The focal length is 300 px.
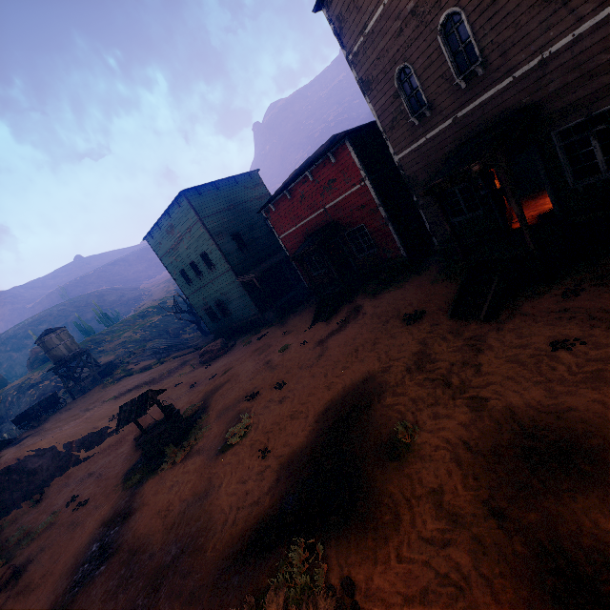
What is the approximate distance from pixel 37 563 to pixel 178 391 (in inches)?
399

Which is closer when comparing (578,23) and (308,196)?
(578,23)

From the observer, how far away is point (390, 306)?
40.4ft

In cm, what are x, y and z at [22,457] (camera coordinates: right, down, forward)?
(-1594, 857, 1720)

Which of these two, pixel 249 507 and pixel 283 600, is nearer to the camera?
pixel 283 600

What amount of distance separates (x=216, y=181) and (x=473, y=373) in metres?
22.2

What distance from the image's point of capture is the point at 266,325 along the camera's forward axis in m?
23.0

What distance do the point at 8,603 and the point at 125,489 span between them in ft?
11.6

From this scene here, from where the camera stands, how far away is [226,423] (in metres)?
11.2

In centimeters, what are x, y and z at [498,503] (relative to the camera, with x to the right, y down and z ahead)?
(265, 273, 419)

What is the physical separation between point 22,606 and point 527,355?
14.1 metres

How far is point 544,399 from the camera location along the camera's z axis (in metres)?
5.15

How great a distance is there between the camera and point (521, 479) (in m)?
4.28

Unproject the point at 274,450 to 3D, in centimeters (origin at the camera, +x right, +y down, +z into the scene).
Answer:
(-80, 385, 809)

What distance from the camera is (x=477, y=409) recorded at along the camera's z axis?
5758 mm

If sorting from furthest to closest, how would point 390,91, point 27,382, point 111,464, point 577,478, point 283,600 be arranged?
point 27,382, point 111,464, point 390,91, point 283,600, point 577,478

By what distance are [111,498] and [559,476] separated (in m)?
13.3

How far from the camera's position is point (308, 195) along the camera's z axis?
658 inches

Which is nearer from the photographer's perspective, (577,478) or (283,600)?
(577,478)

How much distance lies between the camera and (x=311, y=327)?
1605cm

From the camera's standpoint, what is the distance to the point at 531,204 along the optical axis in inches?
448

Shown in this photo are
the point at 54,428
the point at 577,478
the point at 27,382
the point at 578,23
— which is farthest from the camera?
the point at 27,382

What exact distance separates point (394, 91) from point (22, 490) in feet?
82.7
